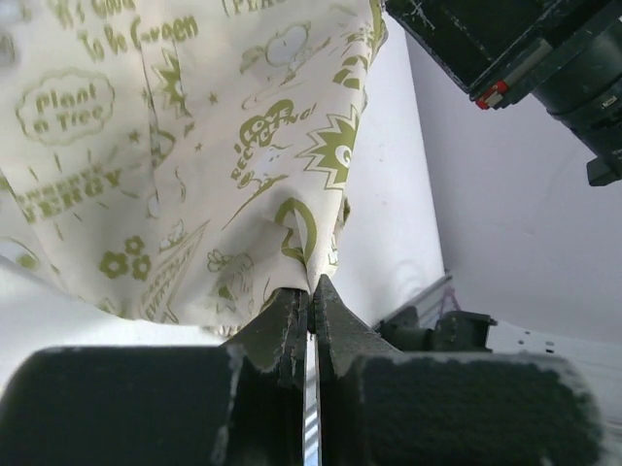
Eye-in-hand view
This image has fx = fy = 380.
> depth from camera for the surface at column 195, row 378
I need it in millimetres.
32 mm.
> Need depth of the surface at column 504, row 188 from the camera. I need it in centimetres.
71.6 cm.
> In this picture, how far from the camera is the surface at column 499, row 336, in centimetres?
46.0 cm.
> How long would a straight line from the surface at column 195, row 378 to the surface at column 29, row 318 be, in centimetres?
25.9 cm.
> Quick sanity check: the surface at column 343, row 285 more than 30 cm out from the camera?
Yes.
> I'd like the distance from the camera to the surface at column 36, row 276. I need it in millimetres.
235 mm.
